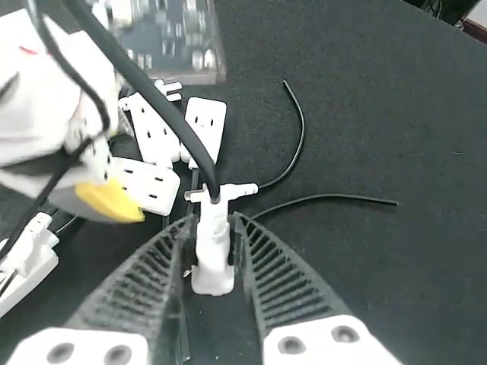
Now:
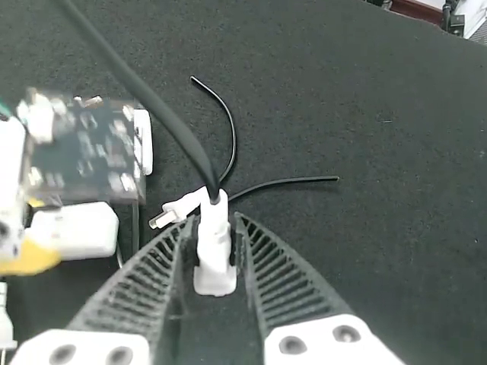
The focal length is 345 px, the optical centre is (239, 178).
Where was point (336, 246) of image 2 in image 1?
[387, 270]
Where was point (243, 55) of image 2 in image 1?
[320, 62]
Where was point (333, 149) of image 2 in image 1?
[398, 171]
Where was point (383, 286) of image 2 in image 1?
[428, 319]
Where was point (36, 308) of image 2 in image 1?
[95, 271]
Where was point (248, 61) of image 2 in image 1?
[324, 68]
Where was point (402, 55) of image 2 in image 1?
[483, 87]
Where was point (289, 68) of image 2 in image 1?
[365, 82]
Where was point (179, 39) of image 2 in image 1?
[260, 35]
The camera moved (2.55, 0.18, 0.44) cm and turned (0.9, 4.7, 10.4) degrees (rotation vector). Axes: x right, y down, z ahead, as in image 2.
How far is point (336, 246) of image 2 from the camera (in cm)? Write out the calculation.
In image 1: (387, 270)
Lens distortion: small
Without the rotation = (387, 270) rotated by (-0.9, -4.7, -10.4) degrees = (369, 248)
Shift in x = 369 - 336 = 33 px
Pixels from centre = 369 - 239 = 130 px
Depth = (focal length × move right - pixels from centre × move ahead) / shift = (345 × 2.55 - 130 × 0.44) / 33 = (879.75 - 57.2) / 33 = 822.55 / 33 = 24.9 cm
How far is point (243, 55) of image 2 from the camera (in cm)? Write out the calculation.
In image 1: (320, 62)
Lens distortion: small
Without the rotation = (320, 62) rotated by (-0.9, -4.7, -10.4) degrees = (269, 60)
Shift in x = 269 - 243 = 26 px
Pixels from centre = 269 - 239 = 30 px
Depth = (focal length × move right - pixels from centre × move ahead) / shift = (345 × 2.55 - 30 × 0.44) / 26 = (879.75 - 13.2) / 26 = 866.55 / 26 = 33.3 cm
